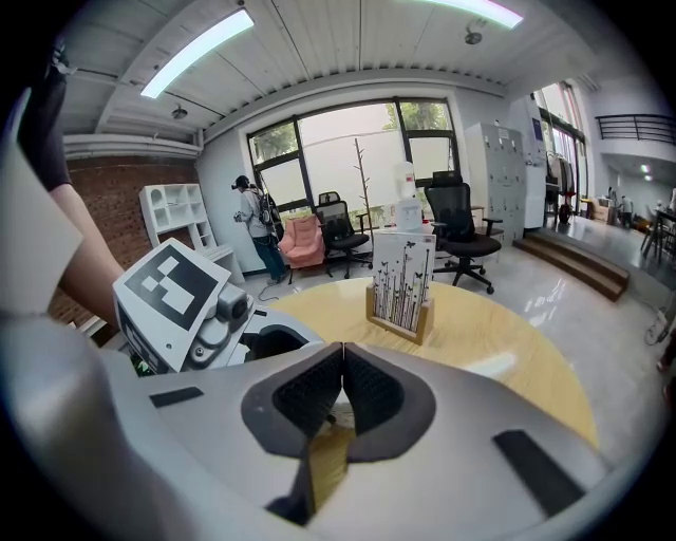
Question: If I'm looking through this camera, how far away is the surface at [331, 161]?
Answer: 2.36 metres

Question: how far is the surface at [285, 171] from the surface at [402, 203] in real life
Answer: 2.04 metres

Question: What's the z-distance of the surface at [293, 133] from the camera?
Answer: 2.19 metres

Question: Tell me the distance from the camera to the surface at [285, 171].
Answer: 2.46 metres

